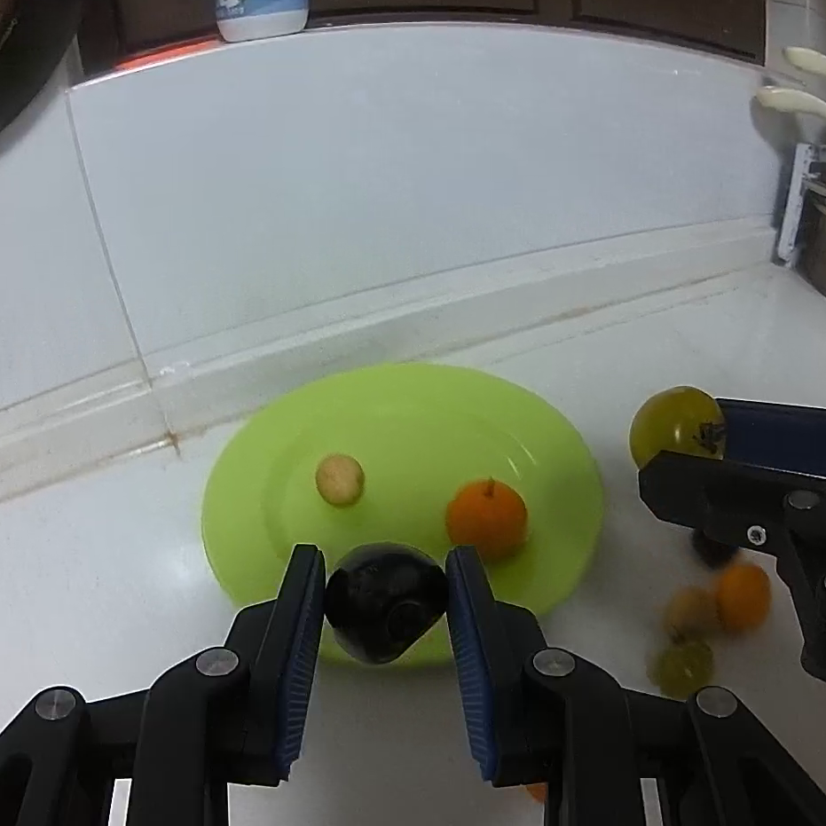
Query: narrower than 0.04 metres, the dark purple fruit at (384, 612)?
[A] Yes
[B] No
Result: A
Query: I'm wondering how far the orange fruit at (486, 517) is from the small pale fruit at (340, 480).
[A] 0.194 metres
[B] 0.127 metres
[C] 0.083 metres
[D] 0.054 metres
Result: C
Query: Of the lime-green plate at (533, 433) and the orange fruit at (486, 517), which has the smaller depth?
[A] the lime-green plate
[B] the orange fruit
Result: B
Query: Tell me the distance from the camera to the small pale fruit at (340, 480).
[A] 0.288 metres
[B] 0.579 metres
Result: A
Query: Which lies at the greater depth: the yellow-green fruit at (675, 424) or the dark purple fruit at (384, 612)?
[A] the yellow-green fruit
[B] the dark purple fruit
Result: A
